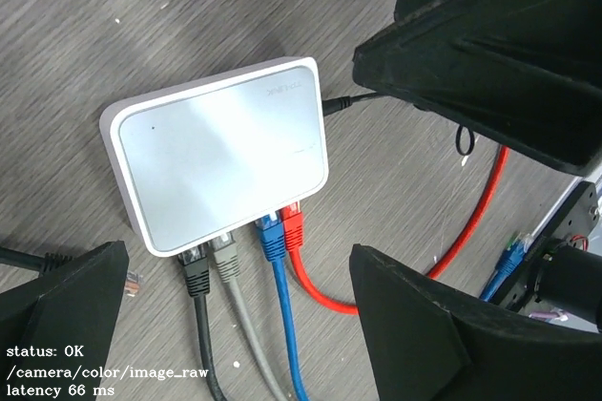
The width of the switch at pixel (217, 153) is 2.8 inches.
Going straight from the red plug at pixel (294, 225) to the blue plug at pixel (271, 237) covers 0.6 inches.
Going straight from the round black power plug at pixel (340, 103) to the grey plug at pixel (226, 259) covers 4.1 inches.
